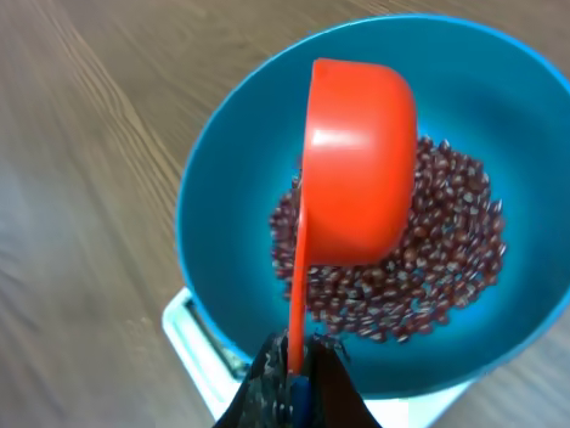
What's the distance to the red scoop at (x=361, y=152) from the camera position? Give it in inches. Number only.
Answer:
3.8
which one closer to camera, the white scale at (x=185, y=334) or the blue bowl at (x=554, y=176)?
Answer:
blue bowl
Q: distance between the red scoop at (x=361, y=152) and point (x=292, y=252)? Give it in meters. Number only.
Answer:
0.116
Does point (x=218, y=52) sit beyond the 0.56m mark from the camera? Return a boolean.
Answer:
false
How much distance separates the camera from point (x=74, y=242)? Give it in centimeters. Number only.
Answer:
34.2
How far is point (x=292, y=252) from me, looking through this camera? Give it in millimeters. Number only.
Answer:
207
